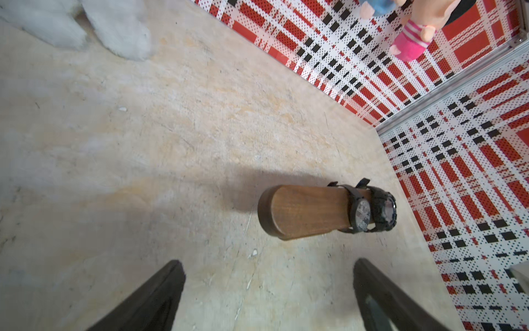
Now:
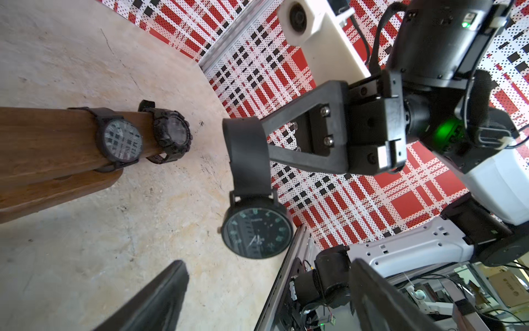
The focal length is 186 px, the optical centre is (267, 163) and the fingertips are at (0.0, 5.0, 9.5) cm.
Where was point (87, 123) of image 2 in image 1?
[346, 198]
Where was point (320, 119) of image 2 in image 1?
out of view
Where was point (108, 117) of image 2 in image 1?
[358, 196]
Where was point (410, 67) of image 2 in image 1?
out of view
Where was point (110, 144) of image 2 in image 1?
[357, 217]
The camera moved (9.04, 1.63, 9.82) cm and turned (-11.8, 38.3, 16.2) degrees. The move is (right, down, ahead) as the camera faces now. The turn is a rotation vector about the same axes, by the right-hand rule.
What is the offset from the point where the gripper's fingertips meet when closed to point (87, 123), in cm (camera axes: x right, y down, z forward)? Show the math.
In image 1: (346, 198)
Lens distortion: small
Without the rotation = (346, 198) rotated by (11.8, -38.3, -16.2) degrees = (218, 153)
Disparity in x = 218 − 87 = 131 px
Pixels from centre = 218 − 267 = -49 px
Depth = (focal length × move right − pixels from centre × move ahead) / disparity = (186 × 9.04 − (-49) × 9.82) / 131 = (1681.44 − (-481.18)) / 131 = 2162.62 / 131 = 16.5 cm
Right of the camera ≈ -16.0 cm
Down from the camera ≈ -3.3 cm
Offset = (right, down, depth) − fingertips = (-16.0, -3.3, 16.5) − (0.0, 5.0, 9.5) = (-16.0, -8.3, 7.0) cm
Would closing now pinch that exact spot? no
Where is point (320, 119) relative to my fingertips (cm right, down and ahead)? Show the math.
In image 1: out of view, so can't triangulate
Depth by eye ≈ 14.1 cm
Right of the camera = (x − centre x) × depth / focal length = (320 − 267) × 14.1 / 186 = 4.0 cm
Down from the camera = (y − centre y) × depth / focal length = (119 − 163) × 14.1 / 186 = -3.3 cm
Offset = (right, down, depth) − fingertips = (4.0, -3.3, 14.1) − (0.0, 5.0, 9.5) = (4.0, -8.3, 4.6) cm
Would closing now pinch that exact spot? no
